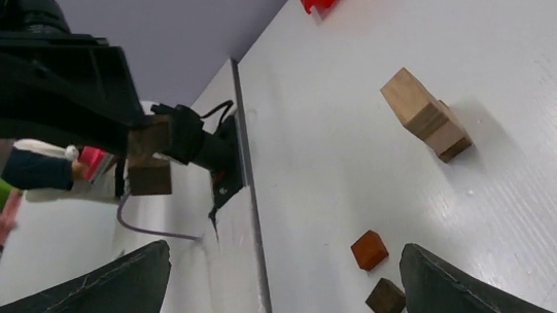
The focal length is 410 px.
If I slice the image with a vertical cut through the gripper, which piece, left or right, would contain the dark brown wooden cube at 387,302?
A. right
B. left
A
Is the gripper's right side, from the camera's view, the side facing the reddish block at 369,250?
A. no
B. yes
B
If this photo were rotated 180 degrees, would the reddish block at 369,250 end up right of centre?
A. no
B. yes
A
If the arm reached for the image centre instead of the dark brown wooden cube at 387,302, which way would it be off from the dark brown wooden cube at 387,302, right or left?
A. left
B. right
A
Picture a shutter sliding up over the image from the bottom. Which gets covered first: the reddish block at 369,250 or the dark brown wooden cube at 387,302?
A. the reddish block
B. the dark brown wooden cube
B
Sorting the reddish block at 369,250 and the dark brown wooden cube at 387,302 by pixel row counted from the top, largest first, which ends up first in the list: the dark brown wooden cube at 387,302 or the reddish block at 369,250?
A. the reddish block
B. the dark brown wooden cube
B
